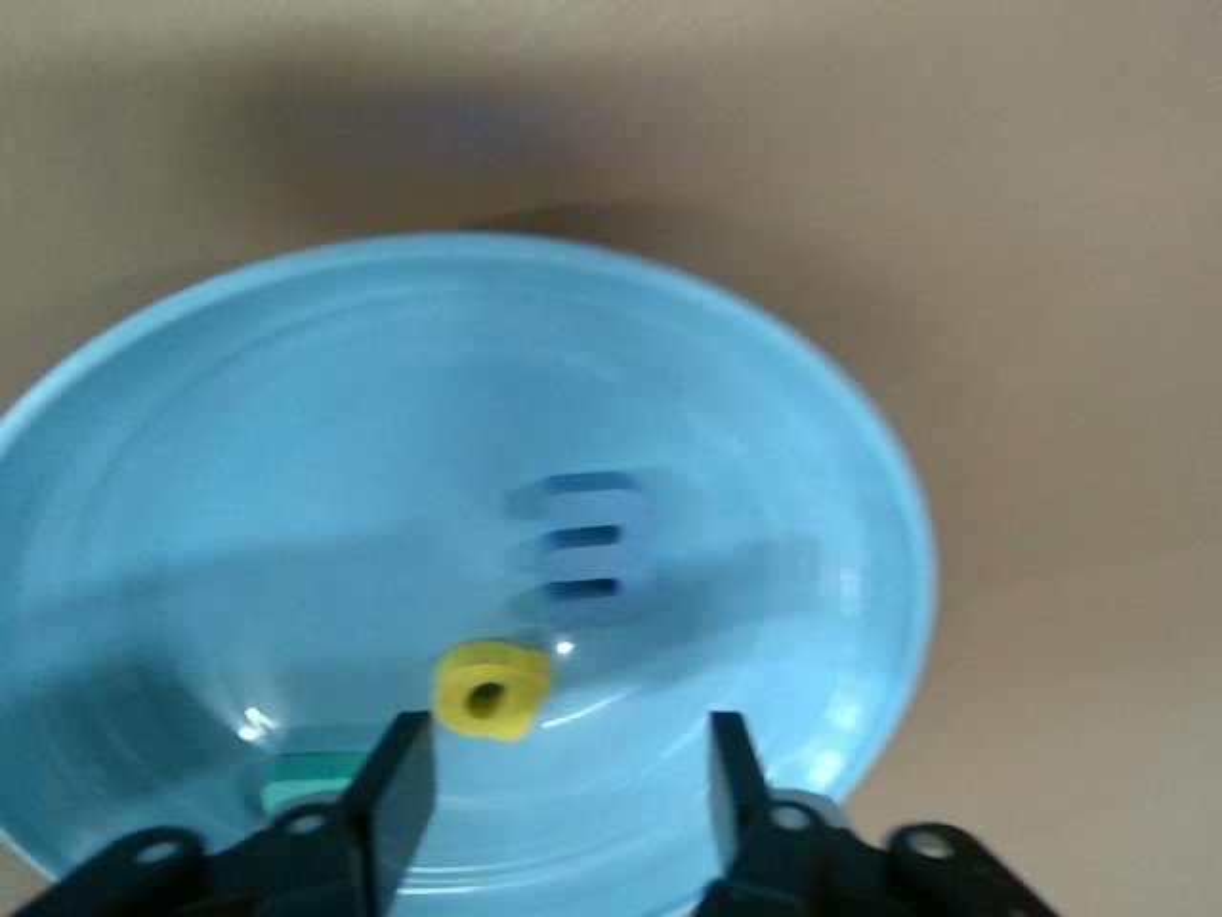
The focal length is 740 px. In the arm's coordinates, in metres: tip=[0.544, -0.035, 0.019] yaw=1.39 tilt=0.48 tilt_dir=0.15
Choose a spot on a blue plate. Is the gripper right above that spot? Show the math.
Blue plate: pixel (270, 491)
Going straight down, the gripper lands at: (560, 680)
Offset right in the image ≈ -0.054 m
Offset up in the image ≈ 0.060 m
Image right, in the arm's axes = (cos(yaw), sin(yaw)) = (cos(1.39), sin(1.39)) = (0.180, 0.984)
Image up, in the arm's axes = (-sin(yaw), cos(yaw)) = (-0.984, 0.180)
Move = offset right × image right + offset up × image up = -0.054 × (0.180, 0.984) + 0.060 × (-0.984, 0.180) = (-0.069, -0.042) m
Target = tip + move = (0.544, -0.035) + (-0.069, -0.042) = (0.475, -0.077) m
Length of the move = √((-0.069)² + (-0.042)²) = 0.081 m
Lined up (within 0.02 m)? 0.081 ≥ 0.02, so no
